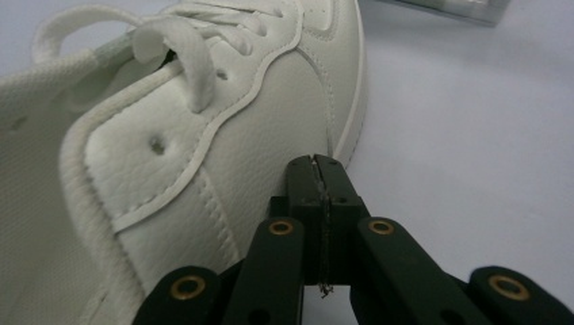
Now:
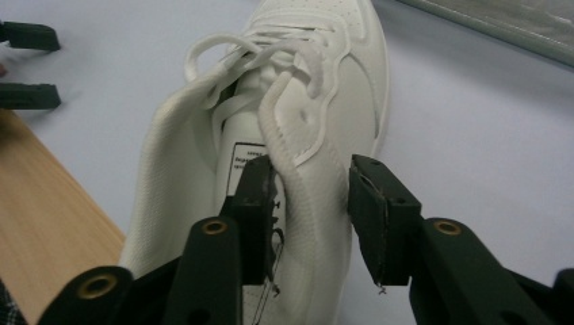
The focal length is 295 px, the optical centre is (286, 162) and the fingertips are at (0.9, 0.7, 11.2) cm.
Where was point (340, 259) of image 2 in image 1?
[109, 219]
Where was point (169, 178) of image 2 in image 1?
out of view
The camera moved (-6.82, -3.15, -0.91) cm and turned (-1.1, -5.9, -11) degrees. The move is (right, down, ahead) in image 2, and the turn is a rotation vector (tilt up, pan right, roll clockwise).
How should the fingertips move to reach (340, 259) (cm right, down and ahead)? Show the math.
Same point in image 1: (109, 219)
Lens distortion: small
Corrected for the turn = (109, 219) rotated by (1.1, 5.9, 11) degrees = (142, 180)
Shift in x = 142 − 340 = -198 px
Pixels from centre = 142 − 286 = -144 px
Depth = (focal length × move right − pixels from centre × move ahead) ÷ shift = (295 × (-6.82) − (-144) × (-0.91)) ÷ (-198) = (-2011.9 − 131.04) ÷ (-198) = -2142.94 ÷ (-198) = 10.8 cm
Right of the camera = (x − centre x) × depth ÷ focal length = (340 − 286) × 10.8 ÷ 295 = 2.0 cm
Down from the camera = (y − centre y) × depth ÷ focal length = (259 − 162) × 10.8 ÷ 295 = 3.6 cm
From the fingertips = (right, down, depth) − fingertips = (2.0, 3.6, 10.8) − (0.9, 0.7, 11.2) = (1.1, 2.9, -0.4) cm
If I closed now, would that point be between the fingertips? no
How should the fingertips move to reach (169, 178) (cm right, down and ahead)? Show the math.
Same point in image 1: out of view, so can't triangulate
Estimated depth ≈ 12.1 cm
Right of the camera = (x − centre x) × depth ÷ focal length = (169 − 286) × 12.1 ÷ 295 = -4.8 cm
Down from the camera = (y − centre y) × depth ÷ focal length = (178 − 162) × 12.1 ÷ 295 = 0.7 cm
From the fingertips = (right, down, depth) − fingertips = (-4.8, 0.7, 12.1) − (0.9, 0.7, 11.2) = (-5.7, 0.0, 0.9) cm
If I closed now, would that point be between the fingertips? no
